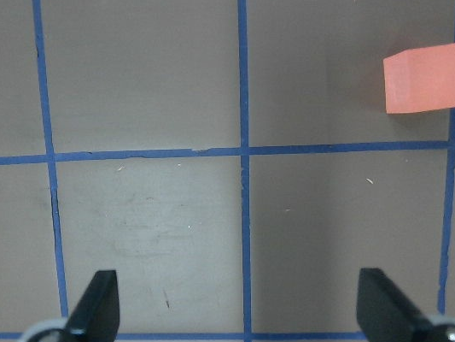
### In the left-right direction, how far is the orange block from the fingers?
20 cm right.

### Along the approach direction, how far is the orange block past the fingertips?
27 cm.

